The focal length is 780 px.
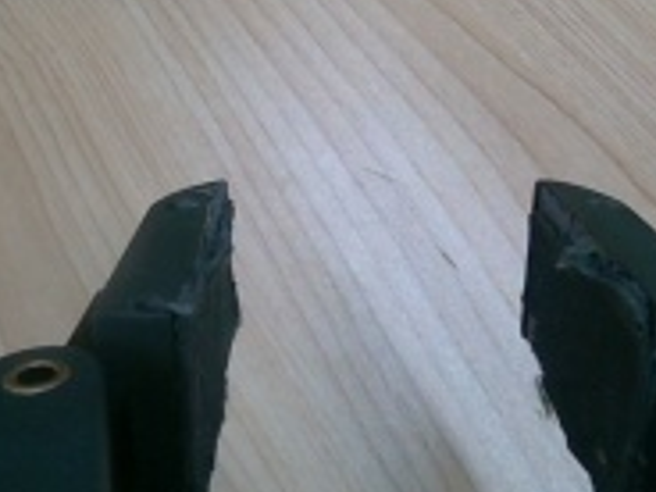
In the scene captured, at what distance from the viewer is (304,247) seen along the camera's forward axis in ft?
0.56

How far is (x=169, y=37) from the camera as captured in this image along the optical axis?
0.658ft

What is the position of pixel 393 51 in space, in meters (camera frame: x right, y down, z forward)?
(0.017, -0.049, 0.194)

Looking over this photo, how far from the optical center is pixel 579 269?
87 millimetres

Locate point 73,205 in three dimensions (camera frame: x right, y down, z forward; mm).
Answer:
(-60, -10, 180)

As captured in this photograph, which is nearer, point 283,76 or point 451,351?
point 451,351

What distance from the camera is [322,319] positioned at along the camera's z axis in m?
0.17

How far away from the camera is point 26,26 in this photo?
20.5 centimetres

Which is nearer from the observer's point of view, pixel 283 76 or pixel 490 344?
pixel 490 344

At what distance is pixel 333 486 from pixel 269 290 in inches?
1.68

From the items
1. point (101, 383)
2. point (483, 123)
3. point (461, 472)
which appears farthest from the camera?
point (483, 123)

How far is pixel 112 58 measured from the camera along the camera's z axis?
19.8cm

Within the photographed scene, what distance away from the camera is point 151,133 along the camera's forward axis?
7.39 inches

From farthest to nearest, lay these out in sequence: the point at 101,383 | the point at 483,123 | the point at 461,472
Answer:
the point at 483,123 → the point at 461,472 → the point at 101,383

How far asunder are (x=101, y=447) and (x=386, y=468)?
97mm

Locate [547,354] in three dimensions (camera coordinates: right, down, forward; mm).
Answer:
(28, 14, 100)

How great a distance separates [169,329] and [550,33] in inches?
6.05

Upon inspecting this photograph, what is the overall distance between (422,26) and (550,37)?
0.03 metres

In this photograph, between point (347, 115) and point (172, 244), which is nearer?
point (172, 244)

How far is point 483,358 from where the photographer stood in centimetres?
15.9

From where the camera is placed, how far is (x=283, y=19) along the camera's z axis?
201mm

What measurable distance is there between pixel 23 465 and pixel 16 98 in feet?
0.51

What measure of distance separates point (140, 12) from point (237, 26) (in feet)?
0.09
